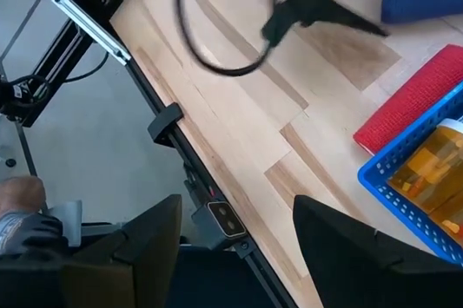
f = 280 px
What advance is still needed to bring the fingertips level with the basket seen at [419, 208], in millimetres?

Approx. 100 mm

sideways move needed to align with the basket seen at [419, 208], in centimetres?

15.7 cm right

